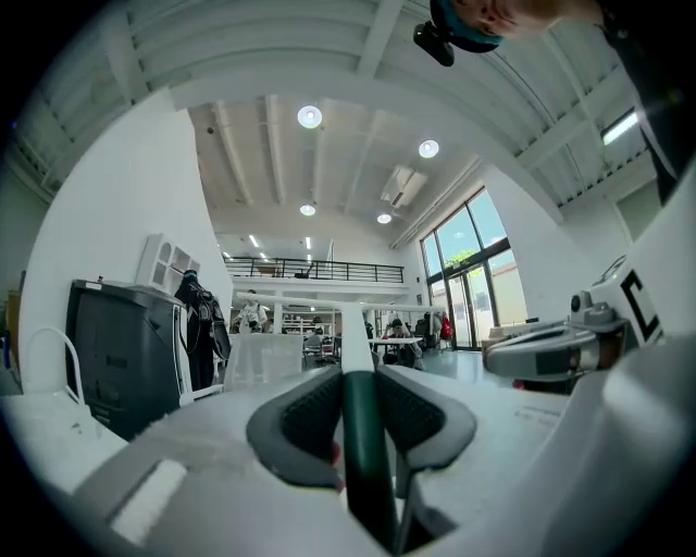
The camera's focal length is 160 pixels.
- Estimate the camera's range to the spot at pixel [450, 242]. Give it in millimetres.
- 4637 mm.
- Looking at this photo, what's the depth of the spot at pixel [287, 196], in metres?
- 5.724 m.
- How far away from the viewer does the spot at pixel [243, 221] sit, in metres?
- 5.509 m.
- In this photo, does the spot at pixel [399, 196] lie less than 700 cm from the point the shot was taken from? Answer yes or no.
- Yes.
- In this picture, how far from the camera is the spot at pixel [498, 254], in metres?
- 3.098 m.
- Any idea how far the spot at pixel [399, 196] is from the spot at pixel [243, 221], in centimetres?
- 576.1 cm.
